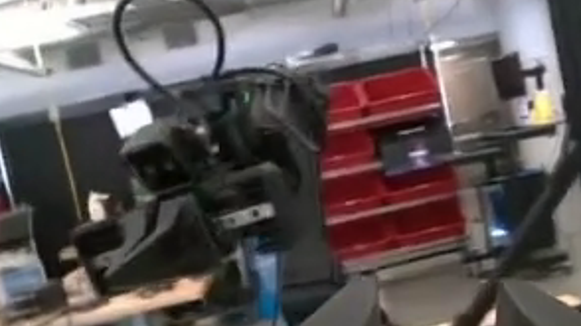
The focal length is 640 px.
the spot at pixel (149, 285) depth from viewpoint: 45 centimetres
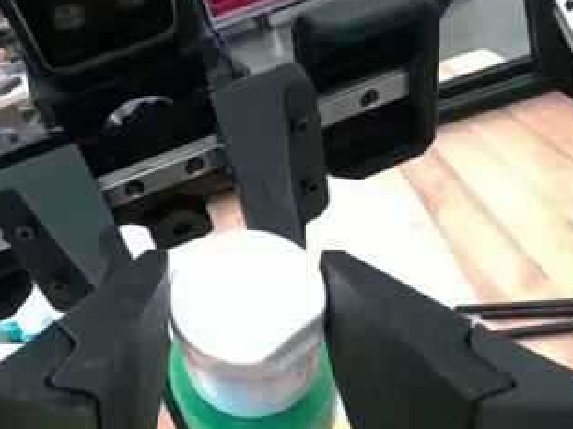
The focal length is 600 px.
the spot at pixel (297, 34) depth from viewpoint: 18 centimetres
